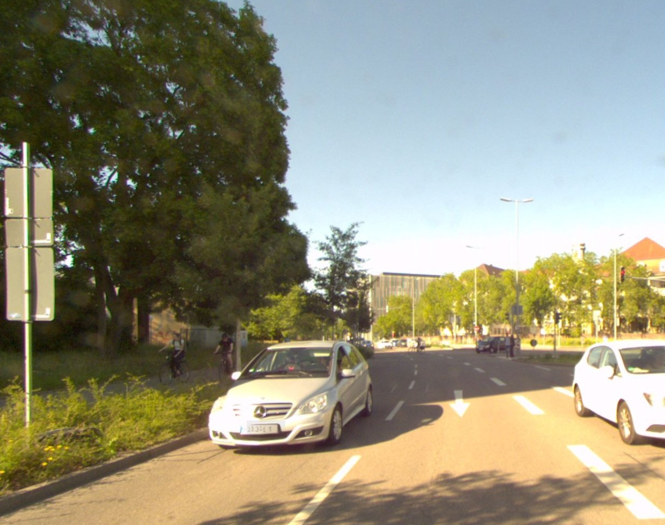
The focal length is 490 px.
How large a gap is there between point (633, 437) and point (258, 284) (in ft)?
28.8

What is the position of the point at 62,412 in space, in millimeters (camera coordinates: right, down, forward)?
(-3907, 2354, 8558)

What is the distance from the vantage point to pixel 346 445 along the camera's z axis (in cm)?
787

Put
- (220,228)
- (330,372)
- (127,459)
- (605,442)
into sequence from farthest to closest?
(220,228) → (330,372) → (127,459) → (605,442)

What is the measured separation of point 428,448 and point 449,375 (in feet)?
45.6

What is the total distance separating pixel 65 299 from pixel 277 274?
24.0 m

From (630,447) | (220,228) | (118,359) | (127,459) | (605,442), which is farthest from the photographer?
(118,359)

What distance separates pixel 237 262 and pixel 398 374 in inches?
473

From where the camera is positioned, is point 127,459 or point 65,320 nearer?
point 127,459

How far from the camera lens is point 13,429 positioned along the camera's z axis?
7755mm

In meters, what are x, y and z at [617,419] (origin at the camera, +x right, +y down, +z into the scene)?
(3.96, 2.13, 5.88)

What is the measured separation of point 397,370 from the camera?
80.8 feet

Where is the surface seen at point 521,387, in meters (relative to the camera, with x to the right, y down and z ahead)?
(6.12, 3.96, 14.65)

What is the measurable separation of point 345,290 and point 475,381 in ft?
31.7

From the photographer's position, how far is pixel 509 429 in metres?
8.09

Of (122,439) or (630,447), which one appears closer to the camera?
(630,447)

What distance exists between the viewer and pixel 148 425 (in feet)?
28.4

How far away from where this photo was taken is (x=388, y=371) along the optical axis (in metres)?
24.5

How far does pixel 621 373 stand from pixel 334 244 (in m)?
19.1

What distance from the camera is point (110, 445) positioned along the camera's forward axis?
303 inches

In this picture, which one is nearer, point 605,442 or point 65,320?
point 605,442

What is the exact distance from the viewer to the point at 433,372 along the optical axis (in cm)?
2231

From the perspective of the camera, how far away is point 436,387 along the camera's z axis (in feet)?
52.6
